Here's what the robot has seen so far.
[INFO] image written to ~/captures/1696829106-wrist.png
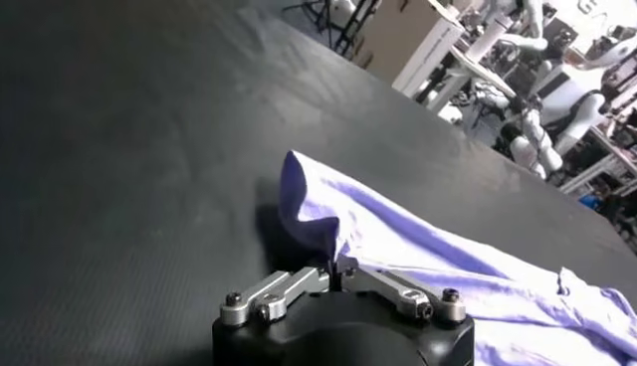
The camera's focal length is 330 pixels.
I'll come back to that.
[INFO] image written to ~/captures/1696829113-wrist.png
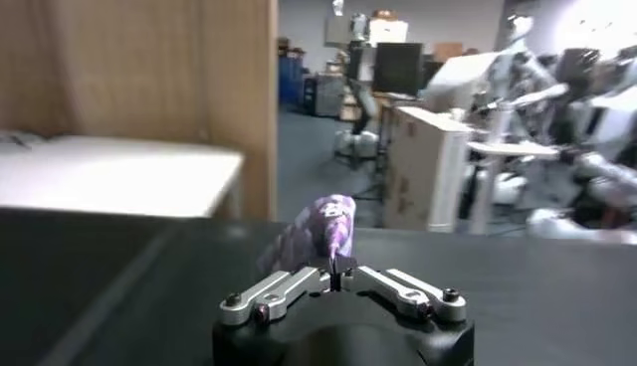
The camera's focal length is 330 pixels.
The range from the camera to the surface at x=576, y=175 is 195.7 centimeters.
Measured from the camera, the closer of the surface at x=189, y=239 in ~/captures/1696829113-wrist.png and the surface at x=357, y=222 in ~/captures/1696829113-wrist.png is the surface at x=189, y=239 in ~/captures/1696829113-wrist.png.
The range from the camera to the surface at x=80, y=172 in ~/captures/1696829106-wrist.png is 19.4 centimeters.
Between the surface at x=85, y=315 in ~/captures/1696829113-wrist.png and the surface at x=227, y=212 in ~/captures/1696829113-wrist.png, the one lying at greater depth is the surface at x=227, y=212 in ~/captures/1696829113-wrist.png.
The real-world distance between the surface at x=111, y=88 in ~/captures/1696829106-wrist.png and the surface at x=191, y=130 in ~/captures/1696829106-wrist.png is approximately 6.6 centimeters.
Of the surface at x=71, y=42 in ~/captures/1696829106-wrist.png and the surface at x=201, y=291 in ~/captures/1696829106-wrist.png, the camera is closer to the surface at x=201, y=291 in ~/captures/1696829106-wrist.png.
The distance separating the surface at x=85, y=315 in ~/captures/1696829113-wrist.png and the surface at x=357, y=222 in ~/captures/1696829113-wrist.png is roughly 205.6 centimeters.
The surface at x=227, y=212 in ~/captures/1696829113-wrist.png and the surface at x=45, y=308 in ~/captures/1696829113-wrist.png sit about 83.5 centimeters from each other.
